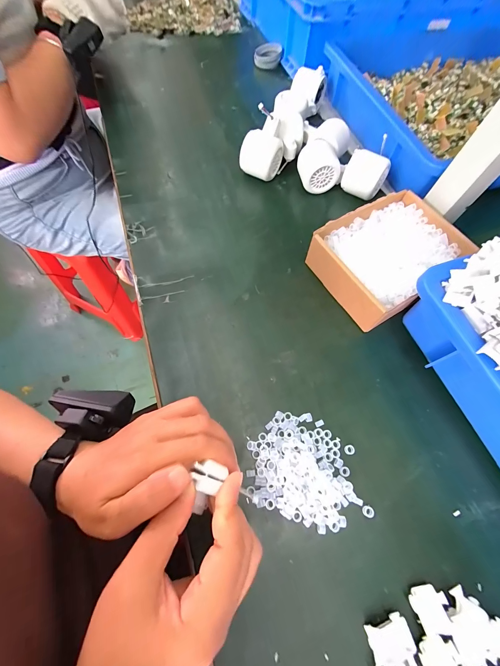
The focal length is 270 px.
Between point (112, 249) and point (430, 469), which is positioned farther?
point (112, 249)

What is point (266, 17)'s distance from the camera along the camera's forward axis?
2.105ft

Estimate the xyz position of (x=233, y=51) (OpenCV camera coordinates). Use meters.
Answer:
(-0.037, -0.657, 0.622)

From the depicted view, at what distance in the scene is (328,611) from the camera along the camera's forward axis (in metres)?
0.22

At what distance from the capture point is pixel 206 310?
0.34m

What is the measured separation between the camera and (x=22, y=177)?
20.63 inches

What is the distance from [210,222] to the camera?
396 millimetres

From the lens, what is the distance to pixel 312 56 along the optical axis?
1.743ft

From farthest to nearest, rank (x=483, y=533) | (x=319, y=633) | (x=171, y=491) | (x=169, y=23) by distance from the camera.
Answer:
(x=169, y=23)
(x=483, y=533)
(x=319, y=633)
(x=171, y=491)

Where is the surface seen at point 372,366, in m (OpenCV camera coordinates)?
(0.145, 0.040, 0.316)

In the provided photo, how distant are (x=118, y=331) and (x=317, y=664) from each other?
3.628 feet

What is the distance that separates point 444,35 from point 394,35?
4.68 inches

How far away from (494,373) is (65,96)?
0.71 metres

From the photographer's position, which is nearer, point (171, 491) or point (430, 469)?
point (171, 491)

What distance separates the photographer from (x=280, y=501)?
24.6cm

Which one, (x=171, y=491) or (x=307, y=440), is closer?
(x=171, y=491)

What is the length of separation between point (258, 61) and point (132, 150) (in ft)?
1.24

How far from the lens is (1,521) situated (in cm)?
16.4

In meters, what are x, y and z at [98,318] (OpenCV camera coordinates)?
(-0.616, -0.058, 1.086)

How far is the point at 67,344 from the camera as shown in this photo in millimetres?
1105

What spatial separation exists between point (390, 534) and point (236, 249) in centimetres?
36.0

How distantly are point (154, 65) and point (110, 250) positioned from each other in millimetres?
420

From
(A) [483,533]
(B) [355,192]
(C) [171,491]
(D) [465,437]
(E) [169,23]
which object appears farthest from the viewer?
(E) [169,23]
